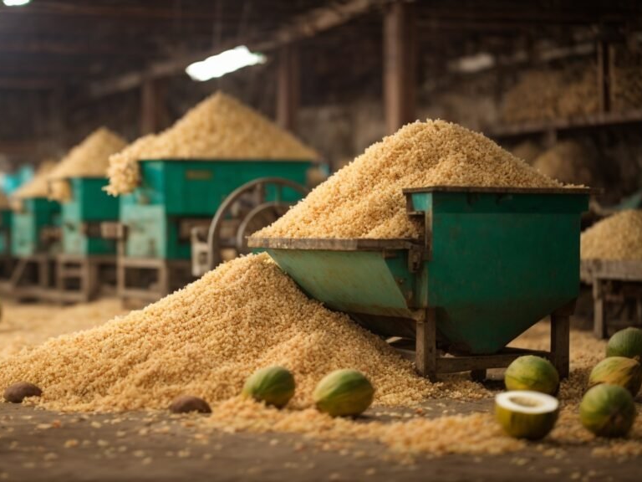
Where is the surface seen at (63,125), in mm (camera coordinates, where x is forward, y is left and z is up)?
(23541, 5689, 2563)

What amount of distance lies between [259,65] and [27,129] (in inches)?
267

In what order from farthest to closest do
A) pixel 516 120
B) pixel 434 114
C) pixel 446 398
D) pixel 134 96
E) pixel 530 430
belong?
pixel 134 96 → pixel 434 114 → pixel 516 120 → pixel 446 398 → pixel 530 430

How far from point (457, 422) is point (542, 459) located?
685 mm

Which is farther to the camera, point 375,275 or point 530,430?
point 375,275

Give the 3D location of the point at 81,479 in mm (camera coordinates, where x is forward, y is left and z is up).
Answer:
(4479, 1008, -1001)

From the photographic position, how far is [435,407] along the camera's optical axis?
20.7 feet

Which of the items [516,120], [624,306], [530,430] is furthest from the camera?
[516,120]

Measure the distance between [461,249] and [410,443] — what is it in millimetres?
1992

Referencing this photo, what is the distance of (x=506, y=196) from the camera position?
689 cm

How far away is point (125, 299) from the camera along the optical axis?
13874mm

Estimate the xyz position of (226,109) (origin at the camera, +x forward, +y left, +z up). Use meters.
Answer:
(12.89, 1.14, 1.59)

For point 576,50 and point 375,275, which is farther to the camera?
point 576,50

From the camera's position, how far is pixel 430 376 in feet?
22.8

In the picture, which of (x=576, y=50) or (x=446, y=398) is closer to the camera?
(x=446, y=398)

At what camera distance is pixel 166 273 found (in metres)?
12.7

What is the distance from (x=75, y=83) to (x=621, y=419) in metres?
20.2

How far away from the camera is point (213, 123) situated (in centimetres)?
1269

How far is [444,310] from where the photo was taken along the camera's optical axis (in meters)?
6.89

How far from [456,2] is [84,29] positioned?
6571 millimetres

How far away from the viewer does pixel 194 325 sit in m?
7.02

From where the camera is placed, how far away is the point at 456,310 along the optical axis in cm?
691

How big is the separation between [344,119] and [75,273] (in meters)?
7.40
